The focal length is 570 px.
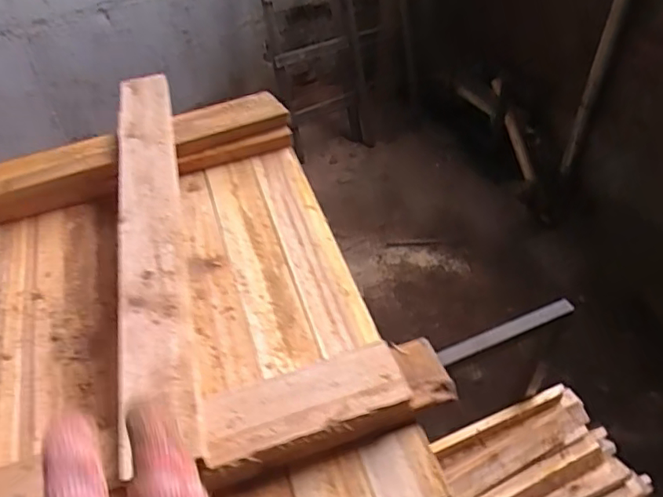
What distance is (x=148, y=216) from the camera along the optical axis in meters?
0.516

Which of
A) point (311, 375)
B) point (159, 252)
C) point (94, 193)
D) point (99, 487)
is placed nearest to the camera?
point (99, 487)

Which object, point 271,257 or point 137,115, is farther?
point 137,115

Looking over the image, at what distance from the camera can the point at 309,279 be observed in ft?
1.743

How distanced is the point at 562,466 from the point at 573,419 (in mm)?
121

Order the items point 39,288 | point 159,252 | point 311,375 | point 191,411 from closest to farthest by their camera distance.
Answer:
point 191,411 → point 311,375 → point 159,252 → point 39,288

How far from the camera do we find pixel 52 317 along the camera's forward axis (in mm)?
507

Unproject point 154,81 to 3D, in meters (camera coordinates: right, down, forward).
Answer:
(-0.211, -0.198, 0.669)

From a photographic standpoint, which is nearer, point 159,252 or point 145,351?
point 145,351

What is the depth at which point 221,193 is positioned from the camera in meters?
0.627

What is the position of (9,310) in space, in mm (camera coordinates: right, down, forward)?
(-300, 57, 515)

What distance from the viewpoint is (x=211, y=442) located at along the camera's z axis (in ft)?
1.244

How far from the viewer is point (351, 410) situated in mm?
394

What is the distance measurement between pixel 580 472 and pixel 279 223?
110.4 cm

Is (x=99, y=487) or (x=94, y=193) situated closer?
(x=99, y=487)

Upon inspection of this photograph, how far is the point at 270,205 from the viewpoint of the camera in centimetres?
60.3

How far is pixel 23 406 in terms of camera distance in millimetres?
445

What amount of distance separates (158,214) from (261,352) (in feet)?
0.529

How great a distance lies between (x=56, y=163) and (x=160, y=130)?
0.118 m

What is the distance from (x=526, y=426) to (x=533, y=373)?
4.964 ft

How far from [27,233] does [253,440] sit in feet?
1.192

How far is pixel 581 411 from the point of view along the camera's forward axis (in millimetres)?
1424

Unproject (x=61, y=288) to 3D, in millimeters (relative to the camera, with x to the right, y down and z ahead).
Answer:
(-259, 38, 533)
